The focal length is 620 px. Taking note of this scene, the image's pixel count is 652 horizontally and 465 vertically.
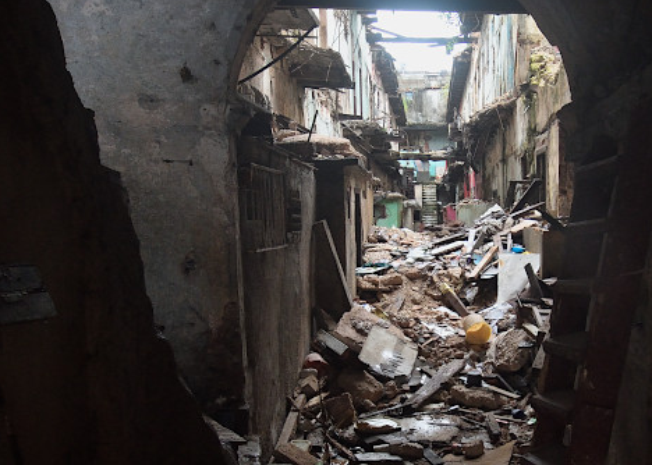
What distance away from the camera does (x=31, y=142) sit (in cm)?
265

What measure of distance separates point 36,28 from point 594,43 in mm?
3480

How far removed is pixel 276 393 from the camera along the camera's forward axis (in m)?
6.05

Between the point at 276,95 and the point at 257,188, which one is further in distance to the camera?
the point at 276,95

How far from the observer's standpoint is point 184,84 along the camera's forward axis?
4659 mm

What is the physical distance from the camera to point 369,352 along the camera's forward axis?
8.02 meters

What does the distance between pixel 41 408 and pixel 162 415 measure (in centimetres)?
88

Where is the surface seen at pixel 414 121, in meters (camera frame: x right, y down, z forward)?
(6.07, -6.81, 42.79)

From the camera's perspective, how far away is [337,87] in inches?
534

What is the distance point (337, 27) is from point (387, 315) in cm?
1022

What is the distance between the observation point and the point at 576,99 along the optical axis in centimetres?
472

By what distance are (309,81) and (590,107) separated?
9496 millimetres

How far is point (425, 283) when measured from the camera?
11275 millimetres

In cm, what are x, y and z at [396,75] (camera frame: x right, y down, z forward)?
(350, -698, 3108)

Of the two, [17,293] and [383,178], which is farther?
[383,178]

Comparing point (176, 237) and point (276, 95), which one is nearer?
point (176, 237)

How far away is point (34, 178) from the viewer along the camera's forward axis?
263cm

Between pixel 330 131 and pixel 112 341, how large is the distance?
1676 centimetres

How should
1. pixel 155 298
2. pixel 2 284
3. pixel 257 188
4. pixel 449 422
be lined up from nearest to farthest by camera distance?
pixel 2 284 < pixel 155 298 < pixel 257 188 < pixel 449 422

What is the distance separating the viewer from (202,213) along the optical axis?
15.1ft

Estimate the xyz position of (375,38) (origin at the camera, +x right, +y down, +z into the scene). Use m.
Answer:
(2.08, -7.13, 25.79)

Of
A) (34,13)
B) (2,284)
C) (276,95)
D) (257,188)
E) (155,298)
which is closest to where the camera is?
(2,284)

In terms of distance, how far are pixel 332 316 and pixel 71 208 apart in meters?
6.43
